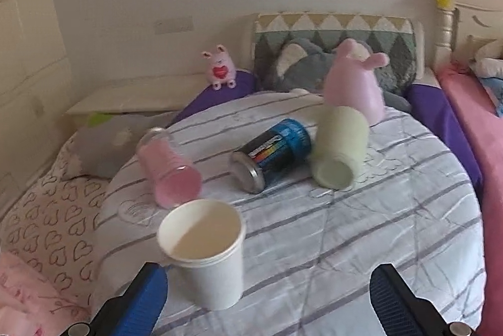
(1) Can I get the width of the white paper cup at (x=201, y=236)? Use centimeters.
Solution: The physical width of the white paper cup at (x=201, y=236) comes out to 5.6 centimeters.
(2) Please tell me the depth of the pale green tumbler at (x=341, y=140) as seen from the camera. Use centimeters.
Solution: Looking through the camera, the pale green tumbler at (x=341, y=140) is about 38.1 centimeters away.
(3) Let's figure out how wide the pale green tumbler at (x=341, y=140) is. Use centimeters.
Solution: Side to side, the width of the pale green tumbler at (x=341, y=140) is about 6.9 centimeters.
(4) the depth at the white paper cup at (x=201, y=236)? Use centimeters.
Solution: The camera is separated from the white paper cup at (x=201, y=236) by 25.2 centimeters.
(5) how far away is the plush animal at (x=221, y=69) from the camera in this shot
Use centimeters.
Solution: Measured from the camera, the plush animal at (x=221, y=69) is 106.7 centimeters away.
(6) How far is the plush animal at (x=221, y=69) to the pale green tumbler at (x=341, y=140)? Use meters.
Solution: Going straight from the plush animal at (x=221, y=69) to the pale green tumbler at (x=341, y=140) covers 0.822 meters.
